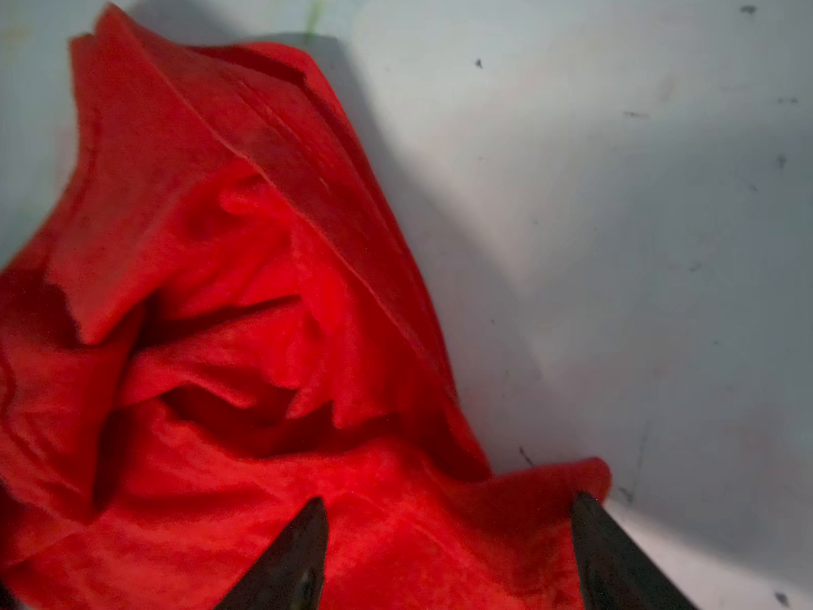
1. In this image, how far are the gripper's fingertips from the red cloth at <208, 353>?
9.9cm.
